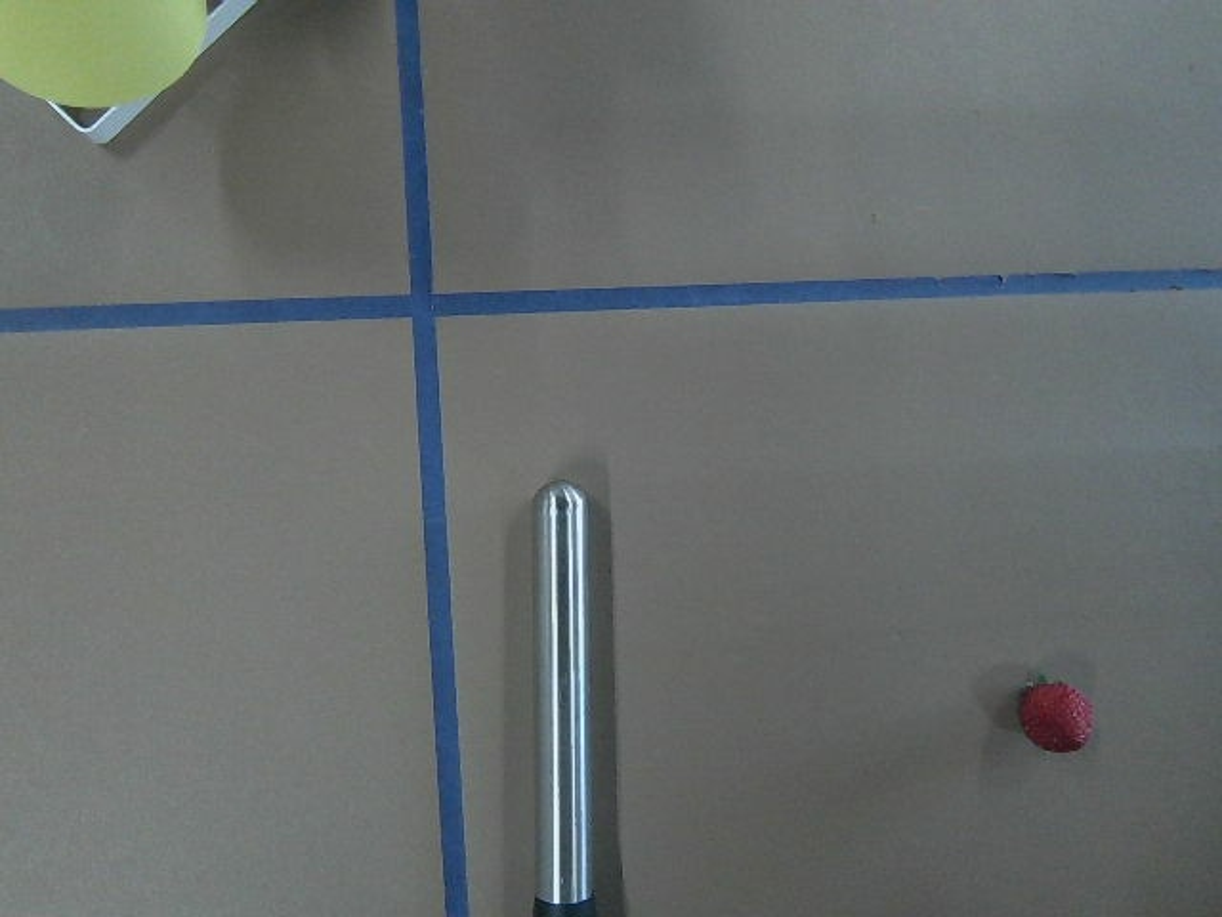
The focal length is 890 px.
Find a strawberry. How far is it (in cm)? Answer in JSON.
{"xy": [1054, 711], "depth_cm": 38.6}
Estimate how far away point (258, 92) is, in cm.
37.4
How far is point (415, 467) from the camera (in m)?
0.38
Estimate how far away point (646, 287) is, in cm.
39.3
